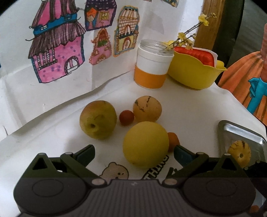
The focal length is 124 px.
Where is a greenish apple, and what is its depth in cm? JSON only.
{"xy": [98, 119], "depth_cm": 14.5}
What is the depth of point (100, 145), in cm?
17.0
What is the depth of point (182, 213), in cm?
3.6
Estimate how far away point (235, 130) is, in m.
0.223
